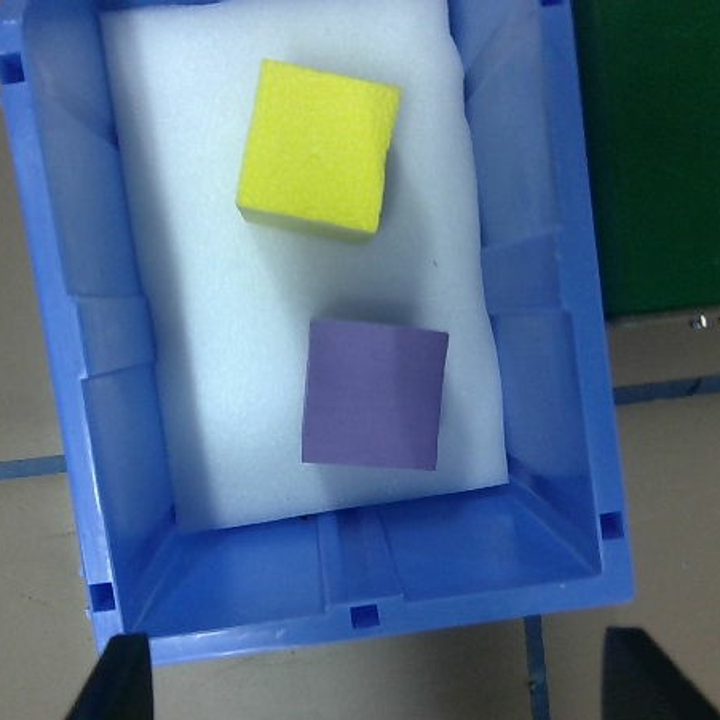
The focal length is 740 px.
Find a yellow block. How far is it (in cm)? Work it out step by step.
Position in the image: (318, 144)
Edge pixels: (304, 221), (335, 74)
Span in pixels = √((335 - 304)² + (221 - 74)²) = 150 px
Physical span ≈ 6.1 cm
Depth = focal length × physical span / span in pixels = 740 × 6.1 / 150 = 30.1 cm
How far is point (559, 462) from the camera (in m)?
0.305
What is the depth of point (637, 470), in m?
0.416
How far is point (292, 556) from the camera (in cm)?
33.8
